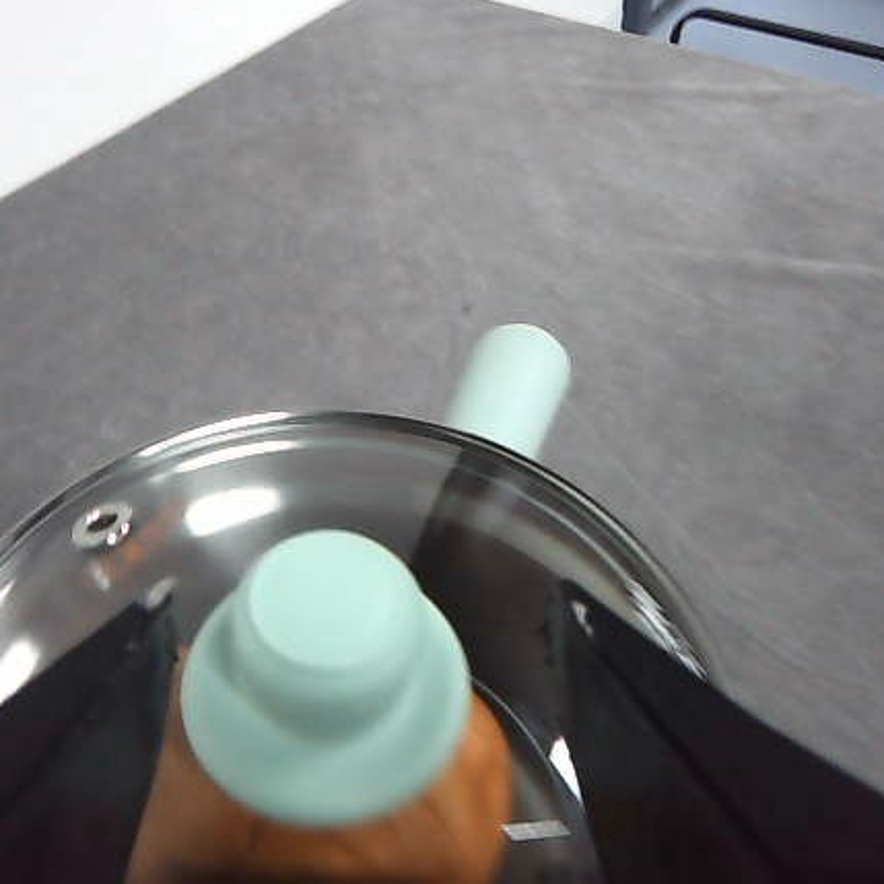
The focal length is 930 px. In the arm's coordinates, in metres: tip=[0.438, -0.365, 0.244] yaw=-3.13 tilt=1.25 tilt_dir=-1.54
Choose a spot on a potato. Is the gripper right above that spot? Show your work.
Potato: at (483, 792)
Where the gripper would land: (386, 789)
Offset right in the image ≈ 0.018 m
Offset up in the image ≈ 0.021 m
Image right, in the arm's axes = (cos(yaw), sin(yaw)) = (cos(-3.13), sin(-3.13)) = (-1.000, -0.012)
Image up, in the arm's axes = (-sin(yaw), cos(yaw)) = (0.012, -1.000)
Move = offset right * image right + offset up * image up = 0.018 * (-1.000, -0.012) + 0.021 * (0.012, -1.000) = (-0.018, -0.021) m
Target = tip + move = (0.438, -0.365) + (-0.018, -0.021) = (0.420, -0.386) m
Length of the move = sqrt((-0.018)^2 + (-0.021)^2) = 0.028 m
Lined up (within 0.02 m)? 0.028 >= 0.02, so no
